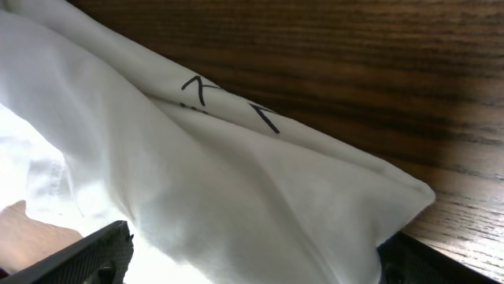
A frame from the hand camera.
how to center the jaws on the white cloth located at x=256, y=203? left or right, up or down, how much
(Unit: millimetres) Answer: 3 right and 13 up
